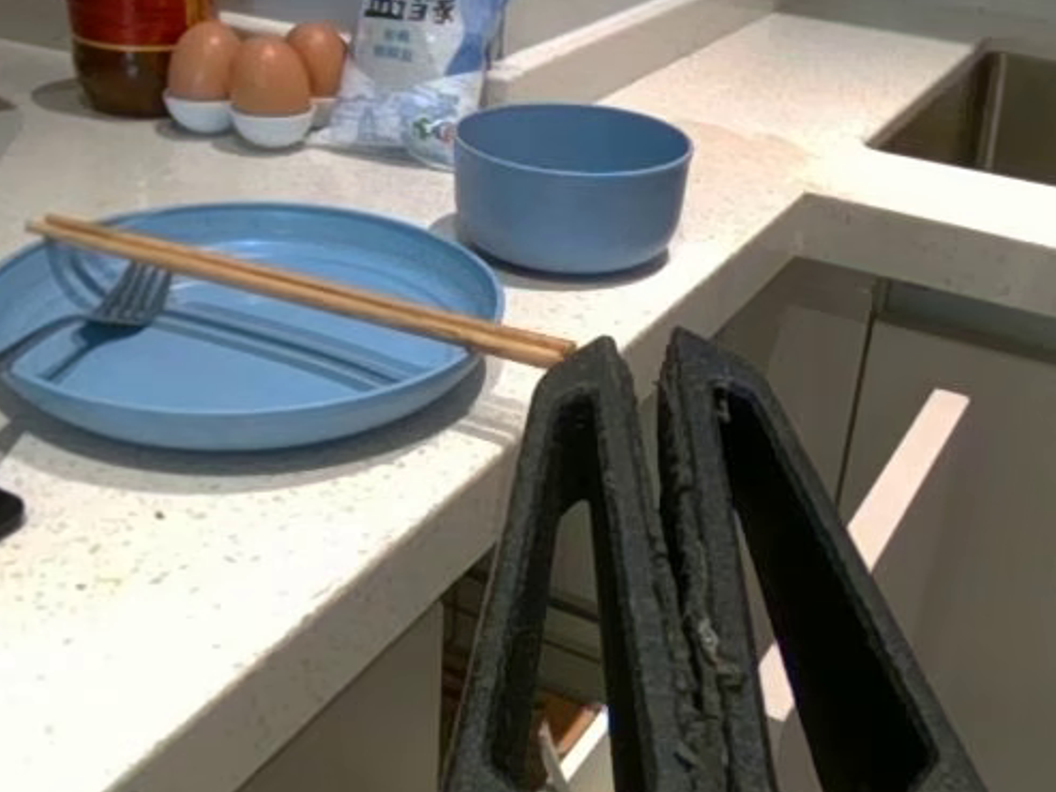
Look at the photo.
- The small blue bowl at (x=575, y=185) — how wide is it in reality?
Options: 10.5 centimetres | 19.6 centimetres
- 10.5 centimetres
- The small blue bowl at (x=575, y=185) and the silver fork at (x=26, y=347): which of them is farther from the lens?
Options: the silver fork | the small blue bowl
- the small blue bowl
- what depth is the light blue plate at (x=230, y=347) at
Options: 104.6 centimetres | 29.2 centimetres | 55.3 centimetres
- 55.3 centimetres
